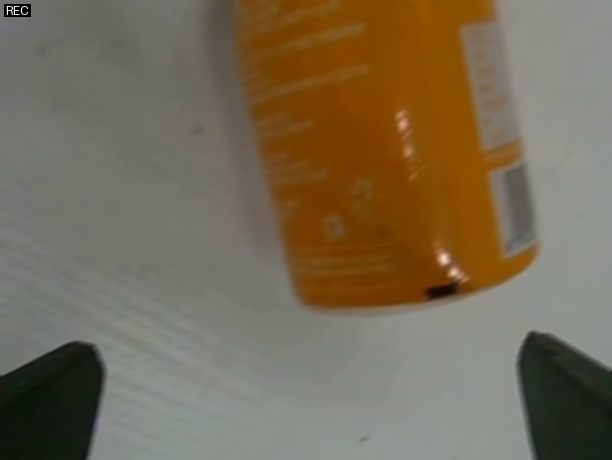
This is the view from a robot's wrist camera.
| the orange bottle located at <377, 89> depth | 15.5 cm |
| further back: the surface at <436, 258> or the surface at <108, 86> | The surface at <108, 86> |
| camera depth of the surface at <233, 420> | 24.5 cm |
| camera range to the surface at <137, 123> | 20.8 cm |
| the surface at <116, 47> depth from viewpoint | 20.0 cm |
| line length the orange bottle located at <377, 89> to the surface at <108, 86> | 8.5 cm |
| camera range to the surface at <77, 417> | 13.8 cm |
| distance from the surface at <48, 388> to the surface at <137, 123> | 10.0 cm |
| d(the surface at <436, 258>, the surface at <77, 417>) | 7.9 cm |
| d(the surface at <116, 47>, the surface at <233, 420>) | 12.4 cm |
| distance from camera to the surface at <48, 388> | 12.5 cm |
